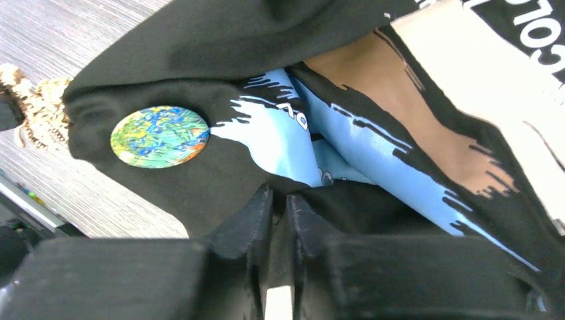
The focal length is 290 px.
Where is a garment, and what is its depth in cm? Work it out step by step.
Location: (338, 125)
Edge pixels: (69, 116), (515, 158)
Size in pixels = √((515 − 69)² + (158 − 116)²) = 448 px
Physical size ≈ 20.0 cm
Depth = focal length × physical size / size in pixels = 290 × 20.0 / 448 = 12.9 cm
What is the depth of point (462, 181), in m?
0.12
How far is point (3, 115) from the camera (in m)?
0.12
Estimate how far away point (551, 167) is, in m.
0.13
